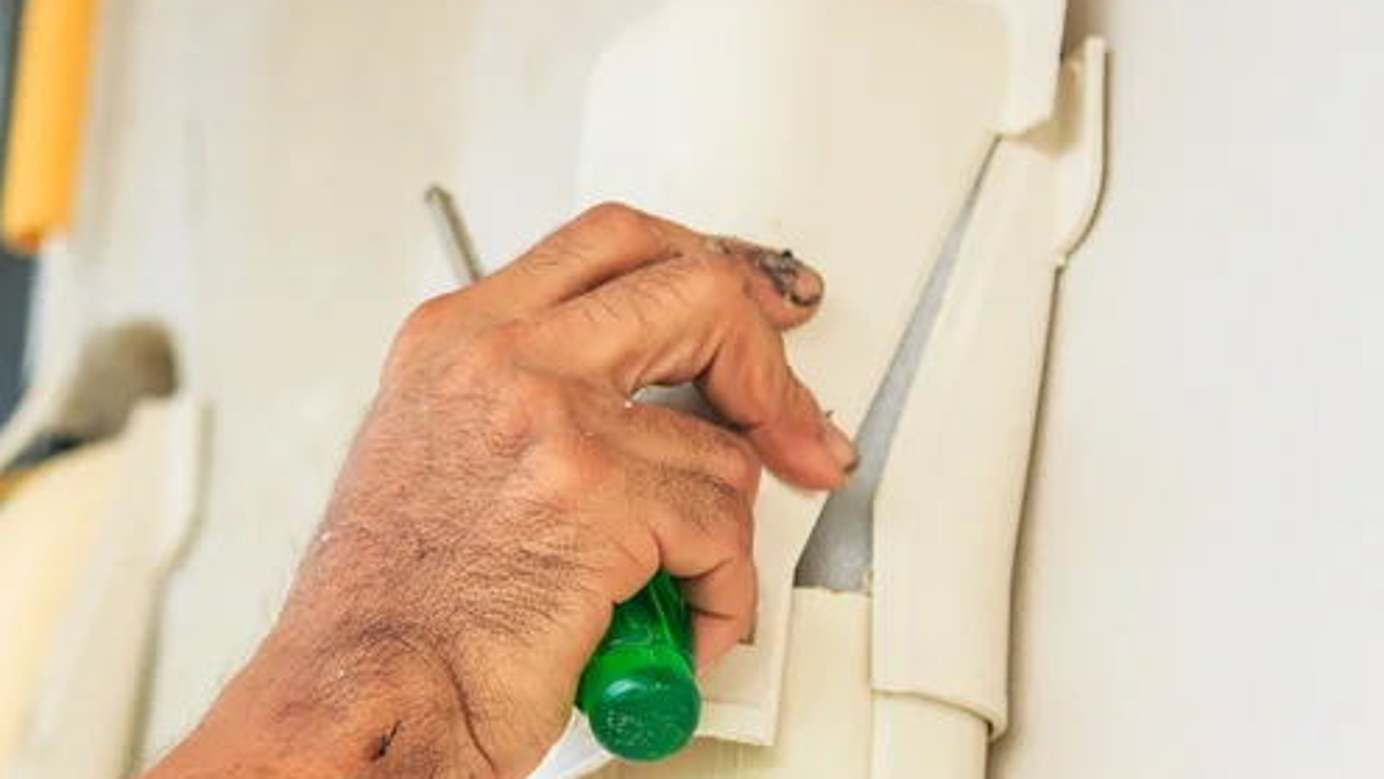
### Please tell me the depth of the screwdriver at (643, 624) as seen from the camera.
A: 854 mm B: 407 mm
A

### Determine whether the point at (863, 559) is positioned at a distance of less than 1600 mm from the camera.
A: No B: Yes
B

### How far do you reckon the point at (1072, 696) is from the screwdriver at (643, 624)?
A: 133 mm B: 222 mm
A

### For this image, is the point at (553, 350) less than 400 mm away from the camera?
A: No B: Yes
A

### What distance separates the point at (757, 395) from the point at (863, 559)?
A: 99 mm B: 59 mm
B

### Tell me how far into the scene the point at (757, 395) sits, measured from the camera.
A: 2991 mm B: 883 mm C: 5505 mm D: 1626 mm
B

